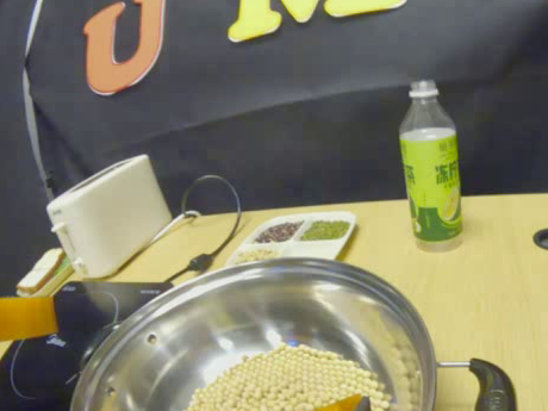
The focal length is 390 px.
Operator: How far back from the lens is pixel column 446, row 229? Use cm. Answer in a sentence.
Robot: In this image, the depth of pixel column 446, row 229 is roughly 40.0 cm.
Operator: What's the 3D distance pixel column 431, row 23 to pixel column 431, row 266? Use cm. Answer in a sentence.
Robot: The direct distance between pixel column 431, row 23 and pixel column 431, row 266 works out to 48.9 cm.
Operator: Depth comparison between pixel column 431, row 266 and pixel column 517, row 19: which is farther? Answer in a sentence.
Robot: Of pixel column 431, row 266 and pixel column 517, row 19, the more remote from the camera is pixel column 517, row 19.
Operator: I'd like to know which is nearer the camera: pixel column 338, row 22 or pixel column 148, row 131. Answer in a sentence.
Robot: Measured from the camera, the closer of pixel column 338, row 22 and pixel column 148, row 131 is pixel column 338, row 22.
